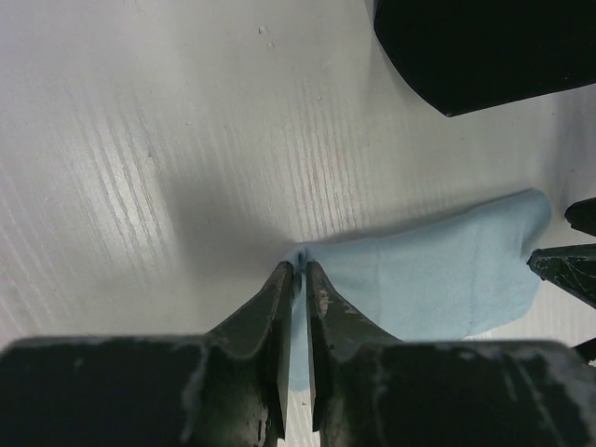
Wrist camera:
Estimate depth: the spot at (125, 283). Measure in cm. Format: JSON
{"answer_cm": 13.6}
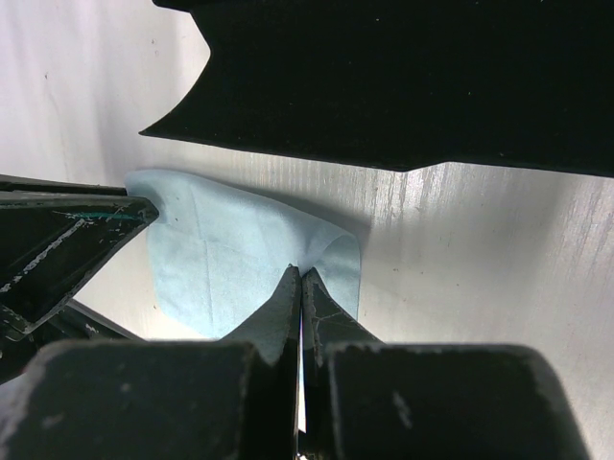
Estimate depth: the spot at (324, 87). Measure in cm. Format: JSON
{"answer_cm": 13.1}
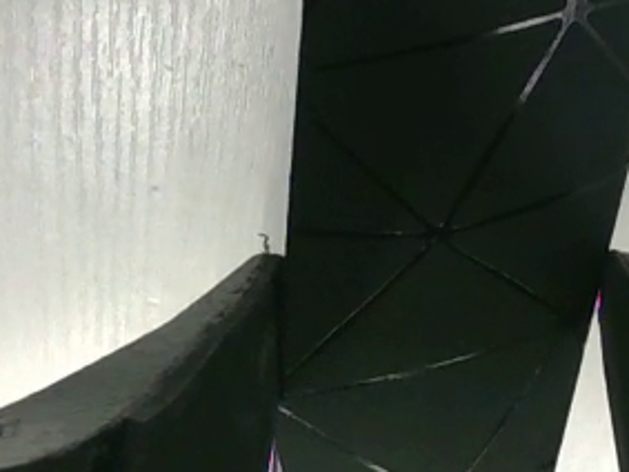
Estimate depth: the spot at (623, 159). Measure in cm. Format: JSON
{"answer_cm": 12.8}
